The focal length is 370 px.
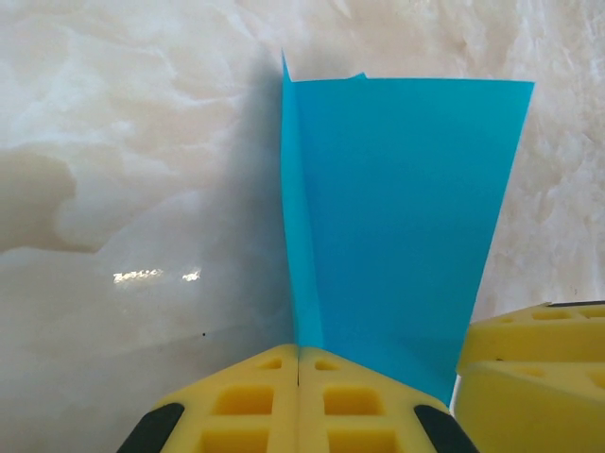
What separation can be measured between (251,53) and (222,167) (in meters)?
0.043

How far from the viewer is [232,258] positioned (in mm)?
116

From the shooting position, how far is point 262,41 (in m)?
0.131

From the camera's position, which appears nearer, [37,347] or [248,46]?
[37,347]

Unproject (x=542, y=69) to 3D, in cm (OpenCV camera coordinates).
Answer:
(16.9, -11.0, 25.3)

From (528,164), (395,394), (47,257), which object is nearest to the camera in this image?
(395,394)

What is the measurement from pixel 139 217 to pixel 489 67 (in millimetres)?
212

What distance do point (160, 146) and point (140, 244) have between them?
0.095 ft

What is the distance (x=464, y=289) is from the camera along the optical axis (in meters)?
0.095

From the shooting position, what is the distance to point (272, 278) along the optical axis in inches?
4.87

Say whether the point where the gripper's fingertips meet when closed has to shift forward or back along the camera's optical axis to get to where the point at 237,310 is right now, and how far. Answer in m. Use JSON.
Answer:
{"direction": "forward", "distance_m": 0.022}

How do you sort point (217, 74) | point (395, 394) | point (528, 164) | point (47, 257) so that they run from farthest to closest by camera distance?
point (528, 164), point (217, 74), point (47, 257), point (395, 394)

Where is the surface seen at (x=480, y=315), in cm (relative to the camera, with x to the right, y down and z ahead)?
(9.2, 4.3, 18.4)

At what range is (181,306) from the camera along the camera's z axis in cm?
10.7

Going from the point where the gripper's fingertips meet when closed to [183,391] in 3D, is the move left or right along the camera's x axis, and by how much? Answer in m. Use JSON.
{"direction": "left", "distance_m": 0.022}

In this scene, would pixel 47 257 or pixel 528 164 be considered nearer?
pixel 47 257

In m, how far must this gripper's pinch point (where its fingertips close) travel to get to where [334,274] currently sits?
0.026

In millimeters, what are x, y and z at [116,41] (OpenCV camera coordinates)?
(-50, -53, 103)

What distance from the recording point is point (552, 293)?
0.748ft

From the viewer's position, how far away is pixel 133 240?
10.1cm

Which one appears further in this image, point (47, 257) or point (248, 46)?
point (248, 46)

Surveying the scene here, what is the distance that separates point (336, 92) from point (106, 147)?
0.211ft

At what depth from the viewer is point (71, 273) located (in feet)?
0.304

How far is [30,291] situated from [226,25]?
0.099 metres

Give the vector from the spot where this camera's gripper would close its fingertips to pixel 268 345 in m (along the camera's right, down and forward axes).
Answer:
(-0.010, 0.003, 0.027)

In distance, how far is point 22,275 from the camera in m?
0.087
